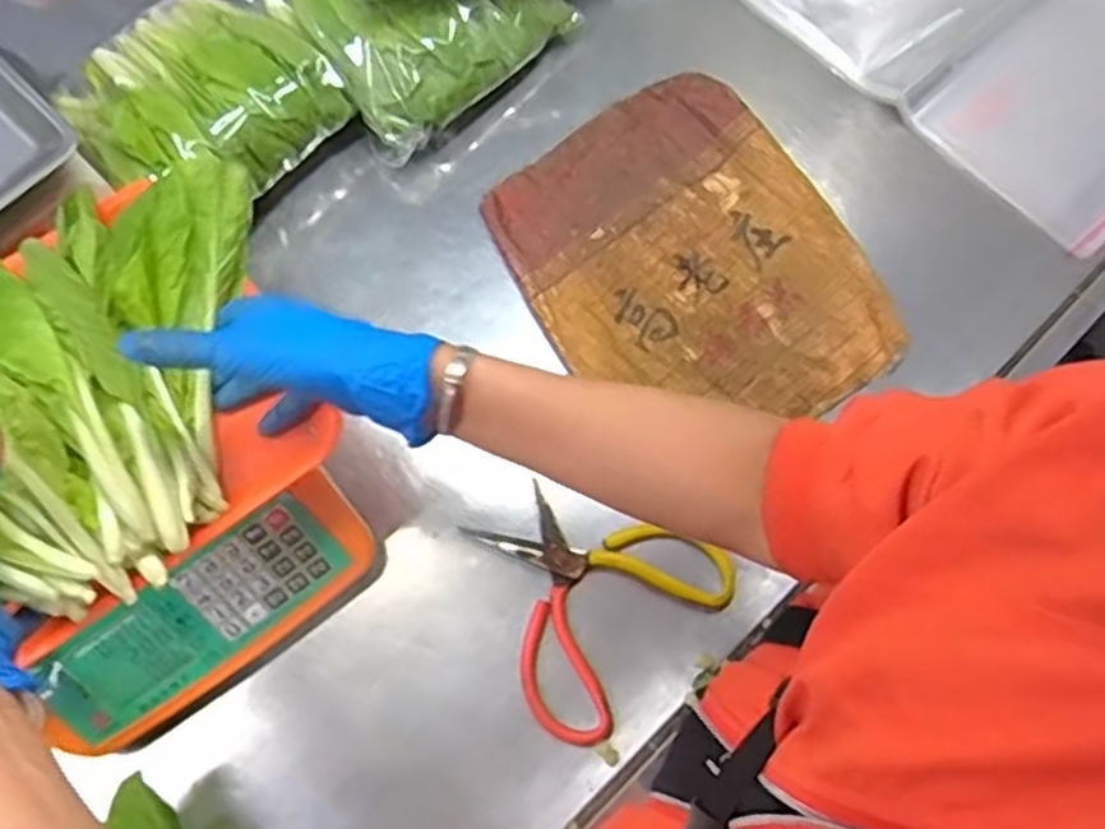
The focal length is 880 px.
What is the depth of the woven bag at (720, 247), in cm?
67.4
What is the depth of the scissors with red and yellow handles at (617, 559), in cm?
61.0
